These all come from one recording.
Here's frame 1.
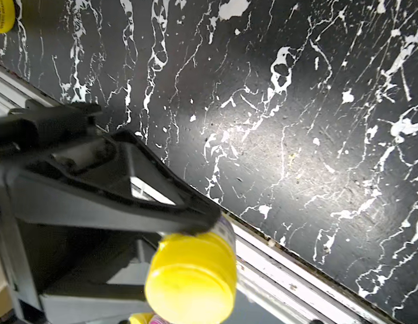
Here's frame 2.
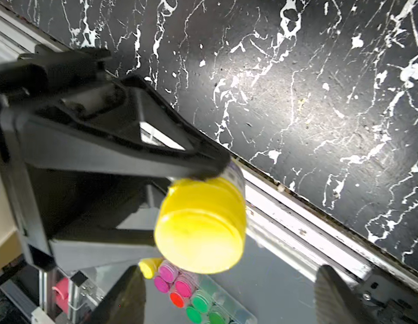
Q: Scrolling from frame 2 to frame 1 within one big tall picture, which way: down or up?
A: up
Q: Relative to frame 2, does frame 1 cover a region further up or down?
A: up
